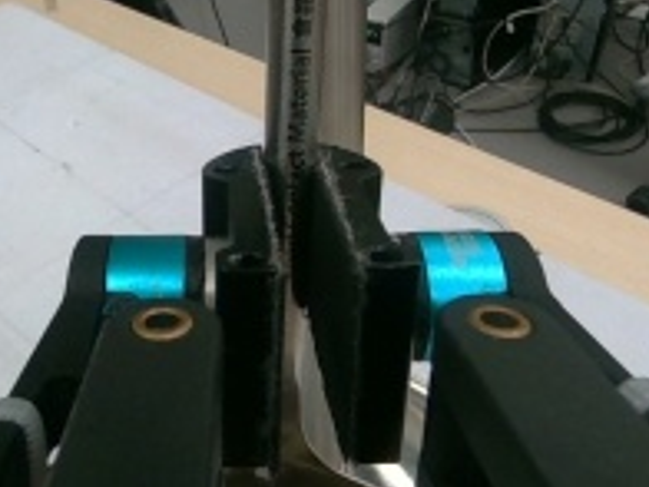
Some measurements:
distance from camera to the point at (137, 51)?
Around 25 inches.
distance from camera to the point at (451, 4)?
Around 69 inches.
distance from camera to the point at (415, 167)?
Around 19 inches.
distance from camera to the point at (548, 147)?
Around 65 inches.
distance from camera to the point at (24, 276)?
Around 16 inches.
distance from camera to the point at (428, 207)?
Around 17 inches.
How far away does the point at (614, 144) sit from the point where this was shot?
Around 65 inches.
